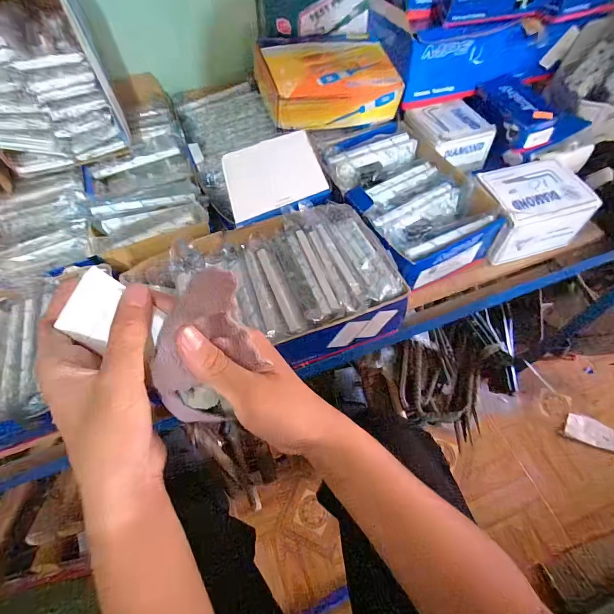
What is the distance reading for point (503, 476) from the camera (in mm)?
993

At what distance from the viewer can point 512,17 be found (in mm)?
444

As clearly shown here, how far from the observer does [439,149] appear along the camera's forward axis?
47.2cm

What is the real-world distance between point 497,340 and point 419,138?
0.624 m

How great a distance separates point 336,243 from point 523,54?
0.384 metres

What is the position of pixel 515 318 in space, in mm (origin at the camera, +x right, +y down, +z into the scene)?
(590, 33, 988)

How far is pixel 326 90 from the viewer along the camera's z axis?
18.10 inches

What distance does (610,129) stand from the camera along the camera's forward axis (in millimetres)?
543

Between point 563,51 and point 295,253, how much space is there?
1.626ft

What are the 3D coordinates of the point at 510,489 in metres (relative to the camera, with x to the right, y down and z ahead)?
(0.575, 0.513, 0.979)

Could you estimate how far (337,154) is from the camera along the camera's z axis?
47.9 centimetres

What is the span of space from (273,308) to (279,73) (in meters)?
0.308

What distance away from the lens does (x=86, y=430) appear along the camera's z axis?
0.671 feet

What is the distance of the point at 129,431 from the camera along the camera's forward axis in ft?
0.686

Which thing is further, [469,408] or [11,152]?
[469,408]

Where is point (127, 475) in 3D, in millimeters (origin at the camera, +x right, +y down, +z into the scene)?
(-109, 102, 209)

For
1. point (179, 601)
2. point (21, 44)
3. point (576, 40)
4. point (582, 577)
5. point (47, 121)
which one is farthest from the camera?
point (582, 577)

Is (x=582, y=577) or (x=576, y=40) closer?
(x=576, y=40)

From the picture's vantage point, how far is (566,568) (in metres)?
0.857

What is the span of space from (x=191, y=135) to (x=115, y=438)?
46.0 centimetres

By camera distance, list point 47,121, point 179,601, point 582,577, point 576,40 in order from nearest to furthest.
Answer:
point 179,601 → point 47,121 → point 576,40 → point 582,577

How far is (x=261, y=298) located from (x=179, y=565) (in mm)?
241
